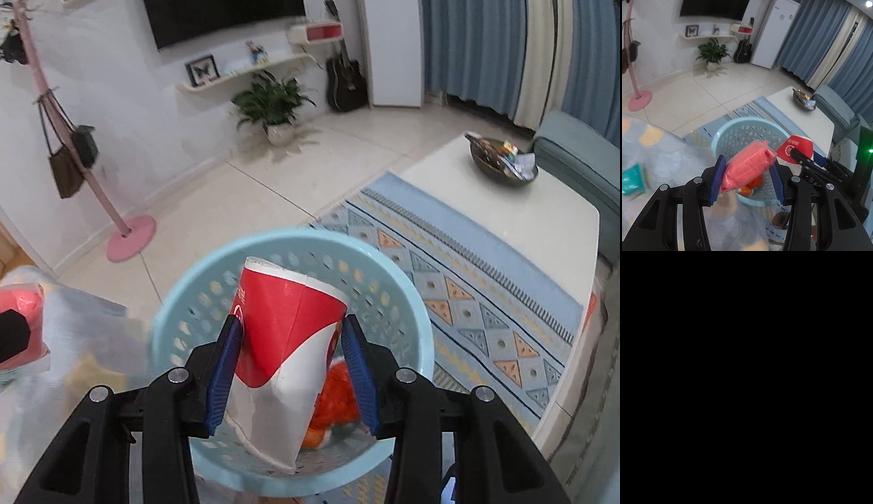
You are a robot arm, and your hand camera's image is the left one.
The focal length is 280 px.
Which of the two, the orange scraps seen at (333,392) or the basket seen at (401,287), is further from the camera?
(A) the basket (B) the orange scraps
B
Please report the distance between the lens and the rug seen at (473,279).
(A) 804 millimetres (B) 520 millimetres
B
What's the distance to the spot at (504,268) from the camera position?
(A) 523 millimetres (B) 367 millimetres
A
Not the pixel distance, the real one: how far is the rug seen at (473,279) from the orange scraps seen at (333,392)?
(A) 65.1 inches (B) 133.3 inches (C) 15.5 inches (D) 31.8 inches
C
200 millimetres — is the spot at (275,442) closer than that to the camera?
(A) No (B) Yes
B
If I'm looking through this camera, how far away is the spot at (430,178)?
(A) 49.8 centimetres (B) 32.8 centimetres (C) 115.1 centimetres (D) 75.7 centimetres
D
